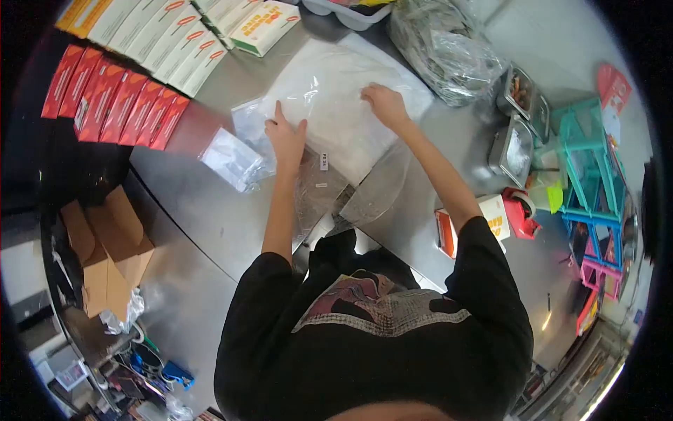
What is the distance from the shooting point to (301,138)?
0.42 meters

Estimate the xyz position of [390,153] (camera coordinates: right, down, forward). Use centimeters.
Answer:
(14.0, -13.3, 46.1)

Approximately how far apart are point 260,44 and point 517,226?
84.8 centimetres

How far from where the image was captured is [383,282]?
347mm

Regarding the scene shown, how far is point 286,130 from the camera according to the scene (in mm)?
406

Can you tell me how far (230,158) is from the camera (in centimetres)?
47.4

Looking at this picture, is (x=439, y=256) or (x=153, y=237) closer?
(x=439, y=256)

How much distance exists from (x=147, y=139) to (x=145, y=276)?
50.5cm

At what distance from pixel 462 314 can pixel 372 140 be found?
1.286ft

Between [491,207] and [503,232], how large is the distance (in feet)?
0.24

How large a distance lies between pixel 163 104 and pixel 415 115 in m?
0.63

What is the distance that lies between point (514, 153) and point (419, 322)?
489mm

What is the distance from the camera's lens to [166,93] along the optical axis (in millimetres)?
371

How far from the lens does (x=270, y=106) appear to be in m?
0.42

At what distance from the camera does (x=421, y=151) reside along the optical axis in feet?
1.12

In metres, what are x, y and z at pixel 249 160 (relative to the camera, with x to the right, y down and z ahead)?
(-0.188, -0.123, 0.479)

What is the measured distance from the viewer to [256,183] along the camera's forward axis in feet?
1.61

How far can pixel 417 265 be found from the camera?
20.20 inches

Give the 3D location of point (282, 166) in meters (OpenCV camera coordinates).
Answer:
(-0.086, -0.086, 0.397)
